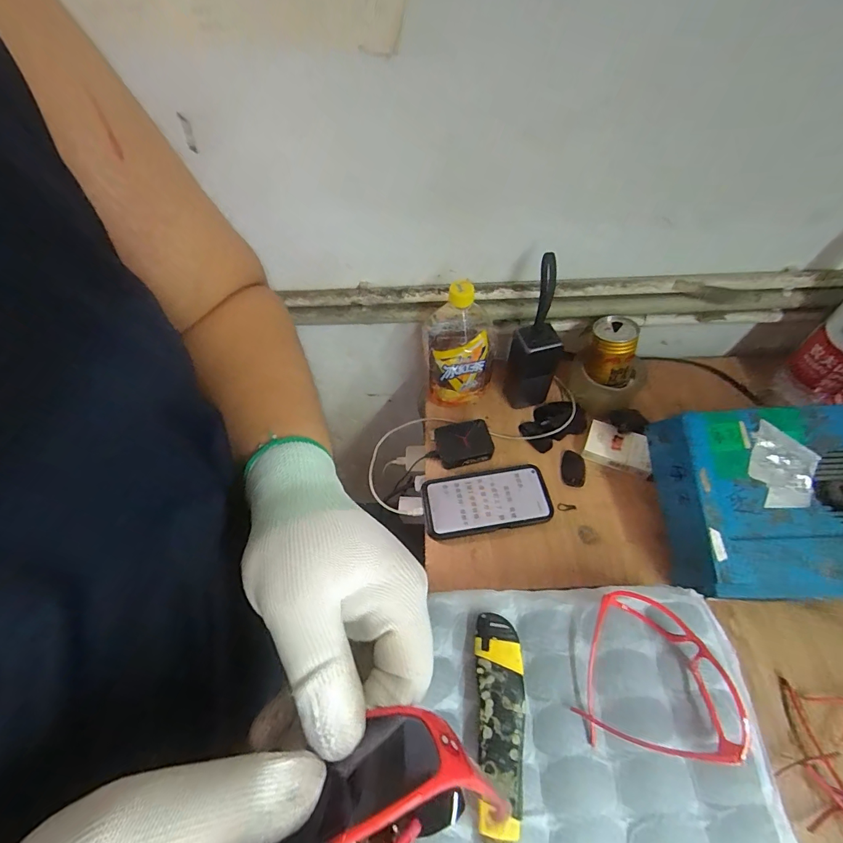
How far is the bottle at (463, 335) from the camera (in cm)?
56.6
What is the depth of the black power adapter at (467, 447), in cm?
57.4
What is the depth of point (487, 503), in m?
0.537
